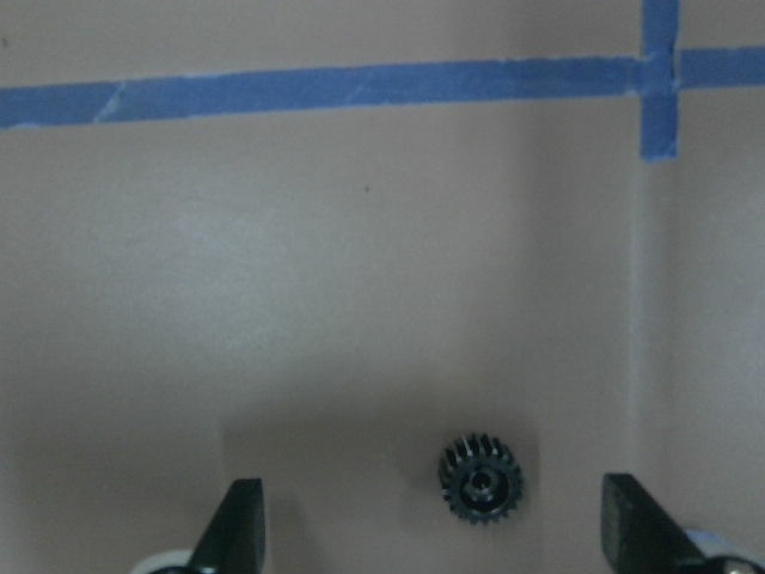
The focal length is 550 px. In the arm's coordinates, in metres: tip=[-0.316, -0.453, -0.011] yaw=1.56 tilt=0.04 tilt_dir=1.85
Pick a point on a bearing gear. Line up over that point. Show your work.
Bearing gear: at (479, 480)
Spot straight below the gripper: (428, 488)
Error right in the picture ~ 0.013 m
Error up in the picture ~ 0.006 m
Picture right, in the arm's axes = (cos(yaw), sin(yaw)) = (cos(1.56), sin(1.56)) = (0.011, 1.000)
Picture up, in the arm's axes = (-sin(yaw), cos(yaw)) = (-1.000, 0.011)
Move = error right * picture right + error up * picture up = 0.013 * (0.011, 1.000) + 0.006 * (-1.000, 0.011) = (-0.006, 0.013) m
Target = tip + move = (-0.316, -0.453) + (-0.006, 0.013) = (-0.322, -0.440) m
Distance to move = sqrt((-0.006)**2 + 0.013**2) = 0.014 m
Lined up to begin with (within 0.02 m)? 0.014 < 0.02, so yes
